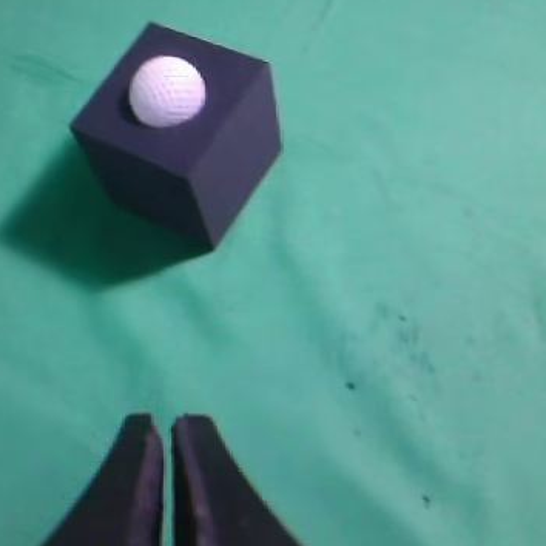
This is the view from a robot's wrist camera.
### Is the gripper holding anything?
No, it's empty.

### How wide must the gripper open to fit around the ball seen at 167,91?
4.0 centimeters

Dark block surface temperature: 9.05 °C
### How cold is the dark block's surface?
The dark block's surface is at 9.05 °C.

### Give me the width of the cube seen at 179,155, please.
11.0 centimeters

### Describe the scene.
A white dimpled ball, like a golf ball, sits on top of a dark cube-shaped block at the upper left. The block casts a shadow on a green surface with a few dark specks. Two dark gripper fingers show at the bottom edge.

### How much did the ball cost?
I can't tell the ball's price from the photo.

